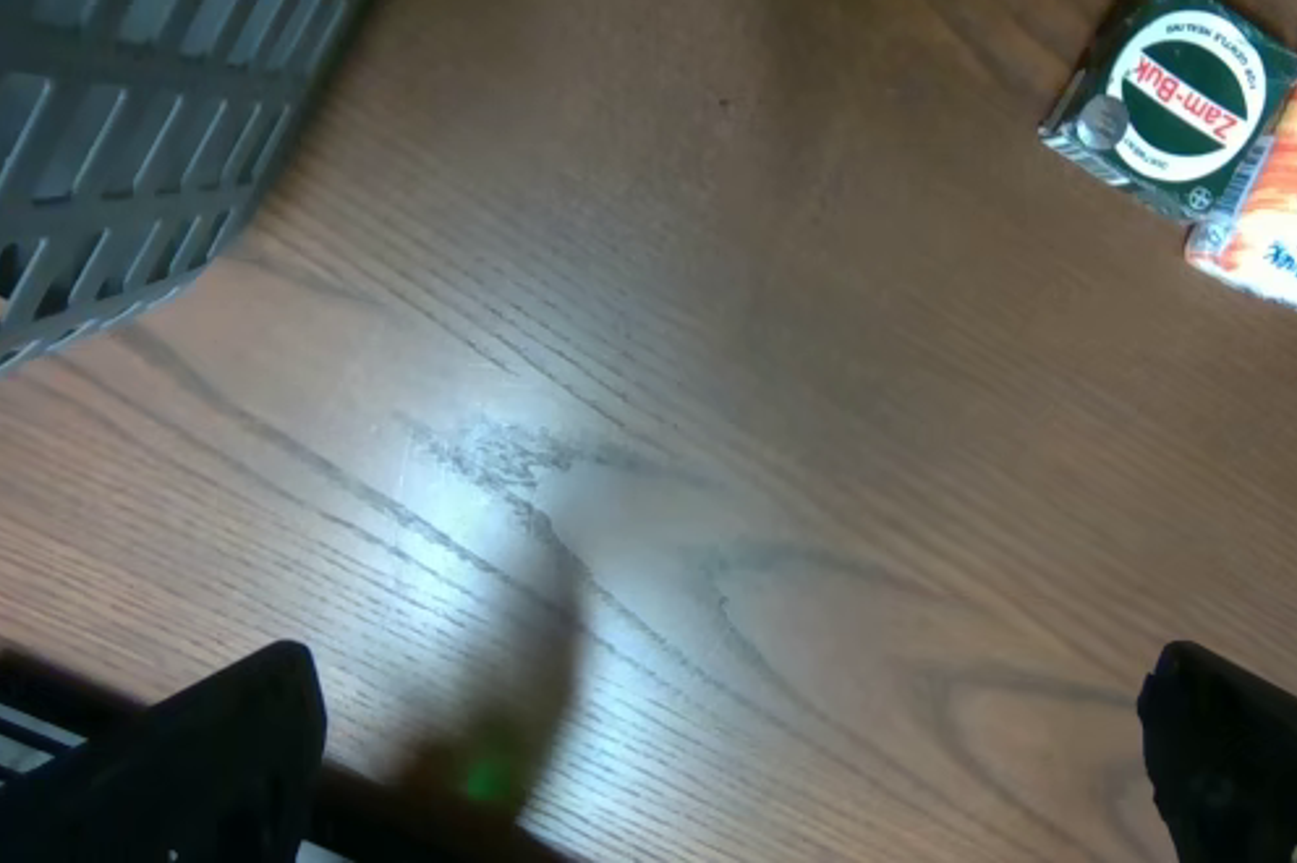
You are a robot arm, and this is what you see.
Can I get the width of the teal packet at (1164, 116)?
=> Looks like 0.070 m.
